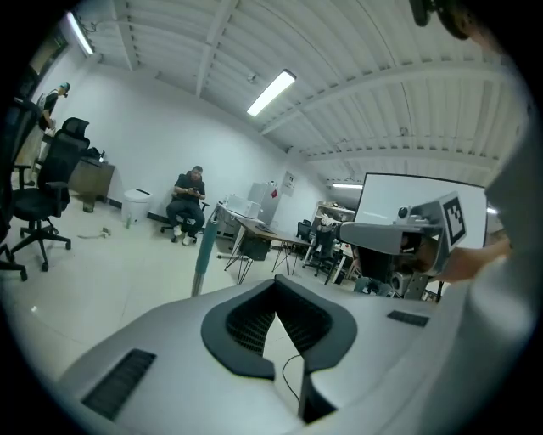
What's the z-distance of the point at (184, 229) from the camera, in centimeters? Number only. 202.9
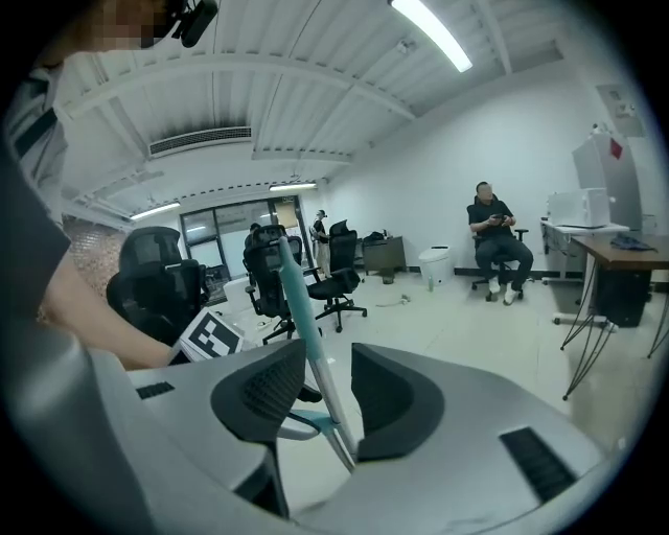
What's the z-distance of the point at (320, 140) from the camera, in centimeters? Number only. 252.8
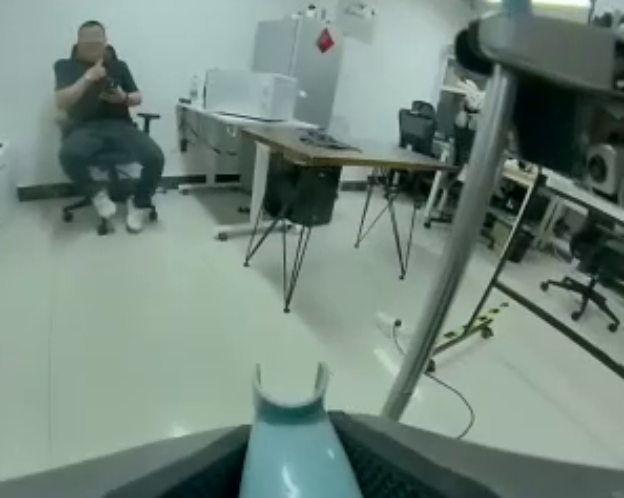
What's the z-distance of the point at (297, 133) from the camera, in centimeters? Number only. 149.8
